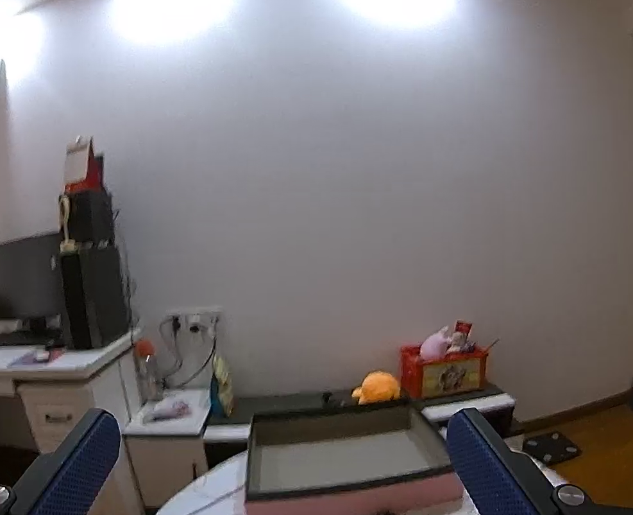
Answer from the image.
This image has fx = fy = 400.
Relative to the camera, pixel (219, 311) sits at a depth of 1.60 metres.
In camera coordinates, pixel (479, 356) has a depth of 1.48 metres.
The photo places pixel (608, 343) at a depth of 1.79 metres.
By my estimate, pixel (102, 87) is 1.53 metres from the camera.
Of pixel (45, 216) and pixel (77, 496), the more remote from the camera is pixel (45, 216).
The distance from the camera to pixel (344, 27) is 1.61 metres.
